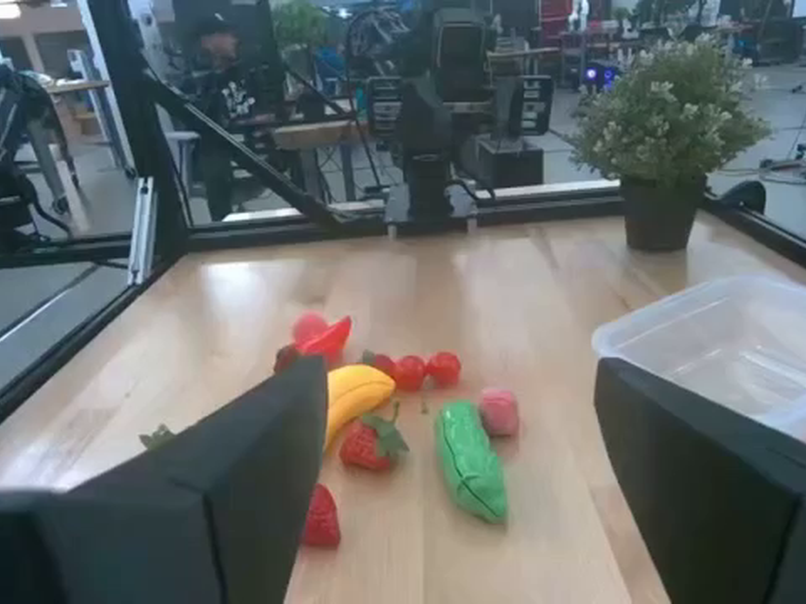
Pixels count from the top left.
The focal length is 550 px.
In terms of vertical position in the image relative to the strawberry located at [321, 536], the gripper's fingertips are further up.
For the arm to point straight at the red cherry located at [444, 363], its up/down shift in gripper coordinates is 13.3 cm down.
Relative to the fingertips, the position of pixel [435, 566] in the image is lower.
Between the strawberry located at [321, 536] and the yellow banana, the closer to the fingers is the strawberry.
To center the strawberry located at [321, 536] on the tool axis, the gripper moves 5.9 cm to the left and 16.0 cm down.
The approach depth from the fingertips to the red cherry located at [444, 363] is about 27.2 cm.
